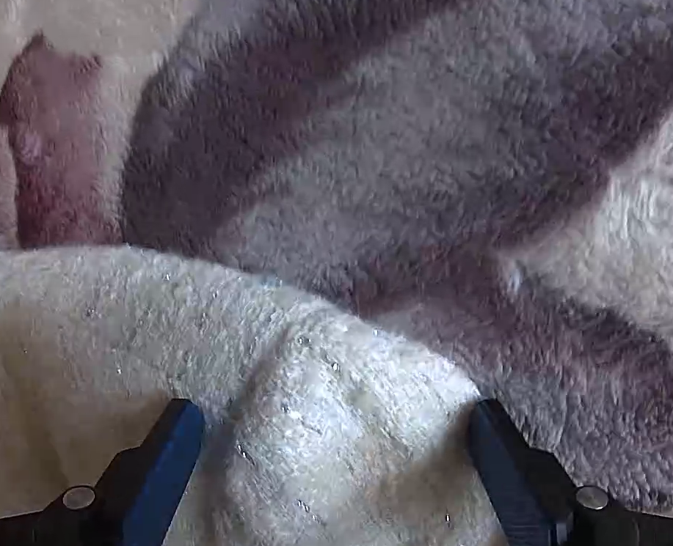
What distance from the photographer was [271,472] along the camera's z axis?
0.317 feet

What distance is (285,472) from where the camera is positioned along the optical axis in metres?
0.10

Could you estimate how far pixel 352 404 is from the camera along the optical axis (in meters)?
0.10

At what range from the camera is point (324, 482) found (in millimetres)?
98

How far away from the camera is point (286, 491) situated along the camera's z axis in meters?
0.10

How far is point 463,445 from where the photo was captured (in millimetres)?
101
